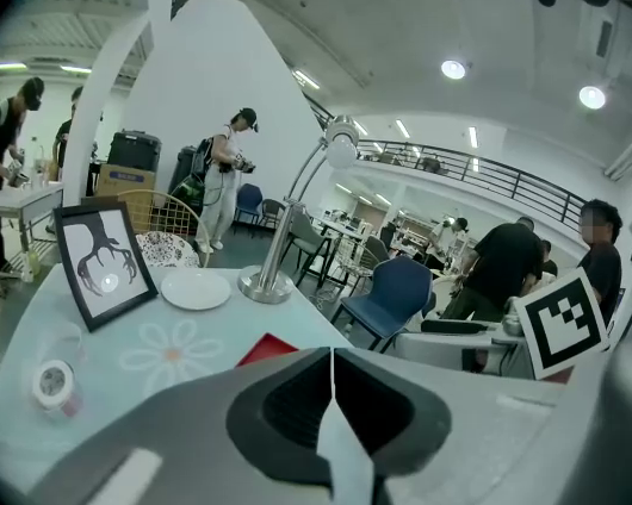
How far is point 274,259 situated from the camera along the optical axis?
1.462 ft

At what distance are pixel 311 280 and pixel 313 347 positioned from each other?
190.3 centimetres

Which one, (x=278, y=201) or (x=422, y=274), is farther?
(x=278, y=201)

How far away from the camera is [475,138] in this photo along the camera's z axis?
2.869m

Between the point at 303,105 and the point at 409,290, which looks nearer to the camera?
the point at 409,290

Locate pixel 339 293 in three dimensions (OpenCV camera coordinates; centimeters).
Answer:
(28.5, 51.1, 217.3)

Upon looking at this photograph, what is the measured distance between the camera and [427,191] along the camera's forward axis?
3.584 m

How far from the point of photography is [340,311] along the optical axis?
1100mm

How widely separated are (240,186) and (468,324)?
3.161 meters

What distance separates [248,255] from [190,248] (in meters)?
1.491

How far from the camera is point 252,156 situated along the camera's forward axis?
104.47 inches

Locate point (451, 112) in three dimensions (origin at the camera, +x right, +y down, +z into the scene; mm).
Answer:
(3039, -3307, 2900)

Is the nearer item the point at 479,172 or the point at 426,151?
the point at 479,172

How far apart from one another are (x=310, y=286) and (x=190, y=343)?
1.859 m

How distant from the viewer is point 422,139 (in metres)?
3.904

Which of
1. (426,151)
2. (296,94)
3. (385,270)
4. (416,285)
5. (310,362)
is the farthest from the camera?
(426,151)

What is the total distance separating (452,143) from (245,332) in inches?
215.07

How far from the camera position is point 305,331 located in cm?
37.5

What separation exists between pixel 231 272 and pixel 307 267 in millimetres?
1497

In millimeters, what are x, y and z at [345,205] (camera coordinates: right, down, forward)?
(863, -1418, 5251)

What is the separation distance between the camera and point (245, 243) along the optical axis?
8.269ft

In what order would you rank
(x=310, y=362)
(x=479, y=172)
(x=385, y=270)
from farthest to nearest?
(x=479, y=172) → (x=385, y=270) → (x=310, y=362)

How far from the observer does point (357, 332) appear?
1559 millimetres
